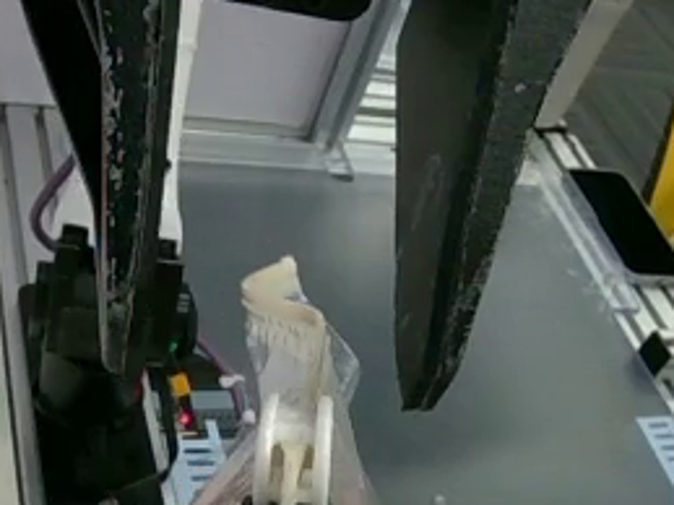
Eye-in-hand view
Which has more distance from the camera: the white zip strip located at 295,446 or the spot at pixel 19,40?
The spot at pixel 19,40.
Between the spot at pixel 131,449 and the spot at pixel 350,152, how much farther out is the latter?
~35.5 cm.
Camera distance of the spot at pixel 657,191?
~163.7 cm.
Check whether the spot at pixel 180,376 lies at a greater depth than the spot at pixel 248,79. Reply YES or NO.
NO.
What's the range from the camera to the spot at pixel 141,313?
~13.3 cm.
